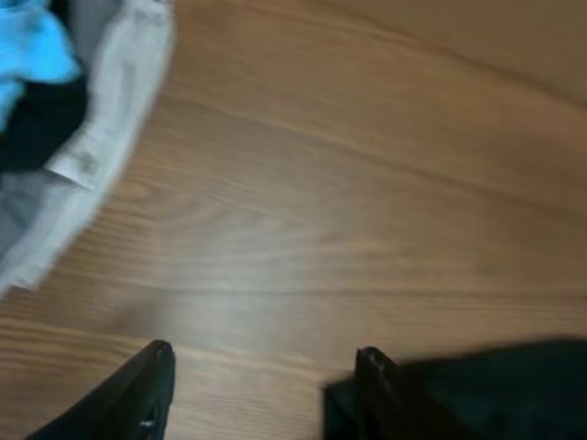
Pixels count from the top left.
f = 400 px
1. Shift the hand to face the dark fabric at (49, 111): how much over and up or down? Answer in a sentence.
Pointing the fingers straight at the dark fabric at (49, 111) calls for a shift of 129 millimetres to the left and 27 millimetres up.
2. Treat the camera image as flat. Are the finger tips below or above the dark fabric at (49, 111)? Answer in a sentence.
The finger tips appear below the dark fabric at (49, 111) in the camera image.
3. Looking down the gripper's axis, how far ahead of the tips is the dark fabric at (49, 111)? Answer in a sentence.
The approach depth from the fingertips to the dark fabric at (49, 111) is about 168 millimetres.
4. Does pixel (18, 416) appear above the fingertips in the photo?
No.
